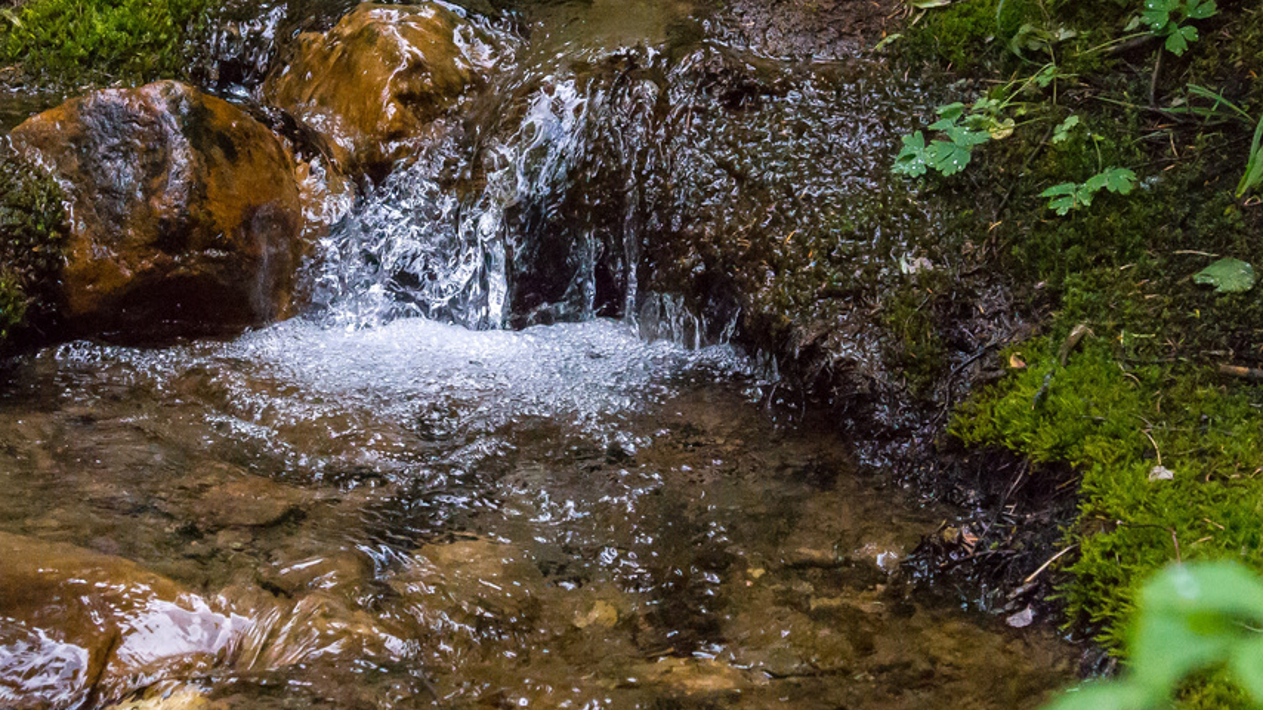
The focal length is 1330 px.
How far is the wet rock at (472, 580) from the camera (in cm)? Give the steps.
Edge pixels: (404, 576), (534, 591)
Real span ~ 31.6 cm
Span in the image = sqrt((534 - 404)**2 + (591 - 576)**2) = 131 px
Depth = focal length * real span / span in the image = 1330 * 31.6 / 131 = 320.8 cm
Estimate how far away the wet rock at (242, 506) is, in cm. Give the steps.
Edge pixels: (194, 506), (303, 498)
Real span ~ 28.4 cm
Span in the image = sqrt((303 - 194)**2 + (506 - 498)**2) = 109 px
Depth = focal length * real span / span in the image = 1330 * 28.4 / 109 = 346.5 cm
